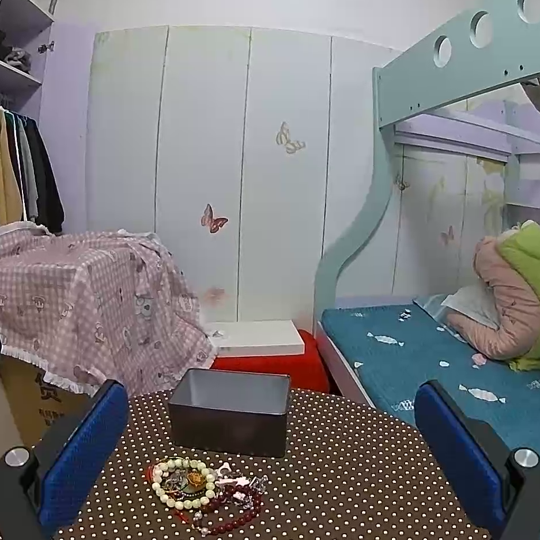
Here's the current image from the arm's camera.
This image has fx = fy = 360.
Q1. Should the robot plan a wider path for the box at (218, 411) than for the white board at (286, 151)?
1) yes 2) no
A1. 2) no

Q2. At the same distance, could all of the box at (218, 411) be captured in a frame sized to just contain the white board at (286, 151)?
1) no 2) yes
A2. 2) yes

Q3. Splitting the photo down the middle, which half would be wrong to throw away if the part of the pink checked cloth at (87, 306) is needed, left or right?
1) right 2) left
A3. 2) left

